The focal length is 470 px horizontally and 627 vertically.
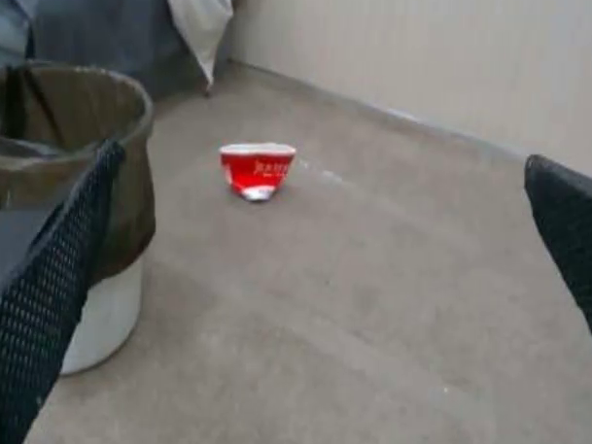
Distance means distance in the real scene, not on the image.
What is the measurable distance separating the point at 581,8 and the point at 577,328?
2.233 feet

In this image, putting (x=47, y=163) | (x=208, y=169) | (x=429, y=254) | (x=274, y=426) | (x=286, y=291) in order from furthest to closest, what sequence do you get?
(x=208, y=169)
(x=429, y=254)
(x=286, y=291)
(x=274, y=426)
(x=47, y=163)

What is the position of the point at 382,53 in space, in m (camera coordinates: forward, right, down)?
(1.406, 0.258, -0.376)

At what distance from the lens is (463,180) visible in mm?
1183

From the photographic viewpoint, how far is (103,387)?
616 millimetres

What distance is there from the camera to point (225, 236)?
35.08 inches

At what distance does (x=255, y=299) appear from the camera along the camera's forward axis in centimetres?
77.5

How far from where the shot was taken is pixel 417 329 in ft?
2.534

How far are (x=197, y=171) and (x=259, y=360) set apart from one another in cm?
46.8

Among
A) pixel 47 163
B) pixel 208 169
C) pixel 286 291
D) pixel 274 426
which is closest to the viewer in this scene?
pixel 47 163

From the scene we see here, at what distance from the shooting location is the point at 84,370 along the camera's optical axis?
633 mm

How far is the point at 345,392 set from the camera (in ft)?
2.172

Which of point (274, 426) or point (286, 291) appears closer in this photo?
point (274, 426)

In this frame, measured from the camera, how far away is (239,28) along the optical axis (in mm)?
1566

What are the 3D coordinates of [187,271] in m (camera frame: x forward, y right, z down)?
(0.807, -0.183, 0.062)

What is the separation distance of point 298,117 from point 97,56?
55.4cm

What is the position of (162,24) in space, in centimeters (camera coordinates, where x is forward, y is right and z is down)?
(116.5, -33.2, -36.9)

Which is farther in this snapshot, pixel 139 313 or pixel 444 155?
pixel 444 155

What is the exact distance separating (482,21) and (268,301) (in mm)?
892

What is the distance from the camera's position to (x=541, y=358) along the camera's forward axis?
0.758 meters

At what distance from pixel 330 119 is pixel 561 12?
2.049 feet

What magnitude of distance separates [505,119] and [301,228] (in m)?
0.729

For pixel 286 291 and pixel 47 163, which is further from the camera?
pixel 286 291
